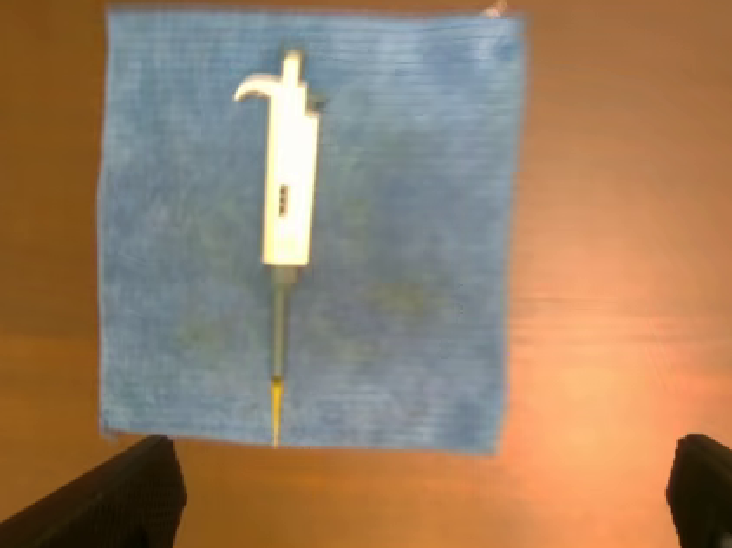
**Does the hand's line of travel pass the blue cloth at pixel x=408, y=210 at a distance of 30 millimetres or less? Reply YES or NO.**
NO

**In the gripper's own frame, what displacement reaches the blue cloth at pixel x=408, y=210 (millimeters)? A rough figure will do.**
In the gripper's own frame, the offset from the fingertips to the blue cloth at pixel x=408, y=210 is 22 millimetres left, 69 millimetres down and 299 millimetres forward.

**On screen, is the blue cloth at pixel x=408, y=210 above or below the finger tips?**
In the shot, the blue cloth at pixel x=408, y=210 is above the finger tips.

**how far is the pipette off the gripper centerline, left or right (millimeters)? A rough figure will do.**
The left/right displacement of the pipette relative to the tool tip is 101 millimetres left.

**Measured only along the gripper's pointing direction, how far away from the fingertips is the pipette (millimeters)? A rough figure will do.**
The approach depth from the fingertips to the pipette is about 280 millimetres.

